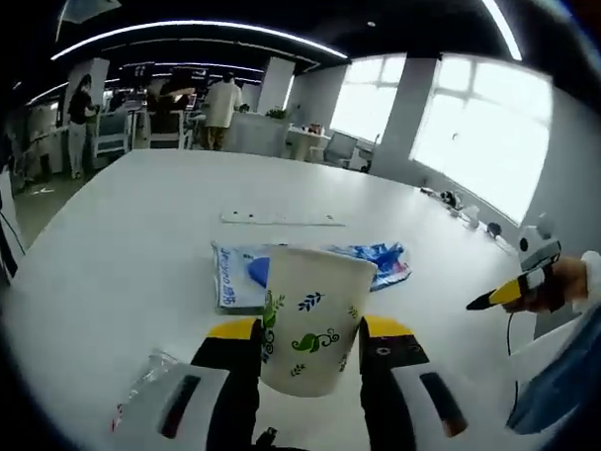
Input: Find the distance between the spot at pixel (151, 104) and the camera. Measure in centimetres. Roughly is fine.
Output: 147 centimetres
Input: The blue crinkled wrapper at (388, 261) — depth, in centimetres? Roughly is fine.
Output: 37 centimetres
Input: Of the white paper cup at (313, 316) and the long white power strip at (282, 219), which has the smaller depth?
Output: the white paper cup
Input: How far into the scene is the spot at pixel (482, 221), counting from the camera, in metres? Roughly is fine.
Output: 1.55 metres
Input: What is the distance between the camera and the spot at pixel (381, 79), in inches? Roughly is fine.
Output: 112 inches
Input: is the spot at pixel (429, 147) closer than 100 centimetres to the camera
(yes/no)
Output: no
